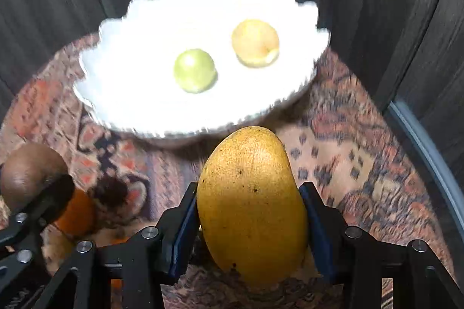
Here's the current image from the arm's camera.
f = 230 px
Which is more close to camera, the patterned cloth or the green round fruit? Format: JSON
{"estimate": "patterned cloth"}
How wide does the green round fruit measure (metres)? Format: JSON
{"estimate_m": 0.045}
